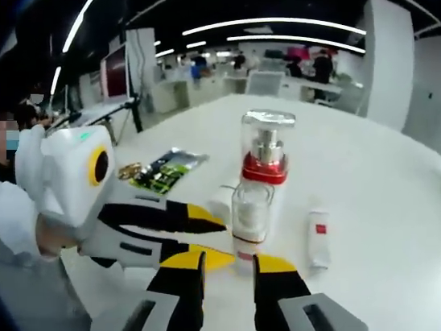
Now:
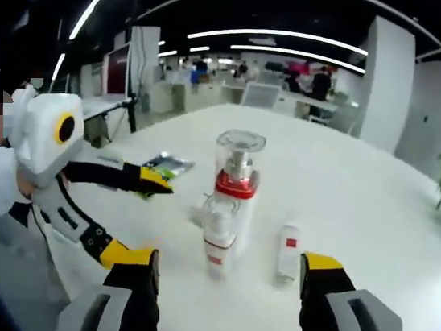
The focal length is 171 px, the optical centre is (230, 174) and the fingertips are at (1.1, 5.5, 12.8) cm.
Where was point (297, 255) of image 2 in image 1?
[328, 243]
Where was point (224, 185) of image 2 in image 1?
[252, 170]
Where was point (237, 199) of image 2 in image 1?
[269, 185]
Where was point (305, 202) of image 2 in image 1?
[327, 186]
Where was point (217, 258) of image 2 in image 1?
[248, 253]
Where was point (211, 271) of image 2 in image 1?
[242, 268]
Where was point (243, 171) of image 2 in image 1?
[272, 153]
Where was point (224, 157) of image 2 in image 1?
[250, 138]
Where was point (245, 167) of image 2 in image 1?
[275, 148]
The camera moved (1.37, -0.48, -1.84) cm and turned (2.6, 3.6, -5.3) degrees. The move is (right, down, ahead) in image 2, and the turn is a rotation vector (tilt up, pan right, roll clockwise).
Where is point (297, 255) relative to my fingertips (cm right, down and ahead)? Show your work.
Same point in image 1: (328, 243)
Lens distortion: too large to triangulate
Depth ≈ 19.5 cm
Right of the camera ≈ 8.8 cm
Down from the camera ≈ 10.6 cm
From the fingertips = (right, down, depth) - fingertips = (8.8, 10.6, 19.5) - (1.1, 5.5, 12.8) = (7.7, 5.1, 6.7) cm
If I closed now, would that point be between the fingertips? no
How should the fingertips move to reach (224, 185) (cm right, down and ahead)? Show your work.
Same point in image 1: (252, 170)
Lens distortion: small
Corrected for the turn = (252, 170) rotated by (-2.6, -3.6, 5.3) degrees = (241, 179)
Disparity in x = 241 - 224 = 17 px
Pixels from centre = 241 - 230 = 11 px
Depth = (focal length · move right - pixels from centre · move ahead) / disparity = (171 · 1.37 - 11 · (-1.84)) / 17 = (234.27 - (-20.24)) / 17 = 254.51 / 17 = 15.0 cm
Right of the camera = (x - centre x) · depth / focal length = (224 - 230) · 15.0 / 171 = -0.5 cm
Down from the camera = (y - centre y) · depth / focal length = (185 - 174) · 15.0 / 171 = 1.0 cm
From the fingertips = (right, down, depth) - fingertips = (-0.5, 1.0, 15.0) - (1.1, 5.5, 12.8) = (-1.6, -4.5, 2.2) cm
If I closed now, would that point be between the fingertips? no
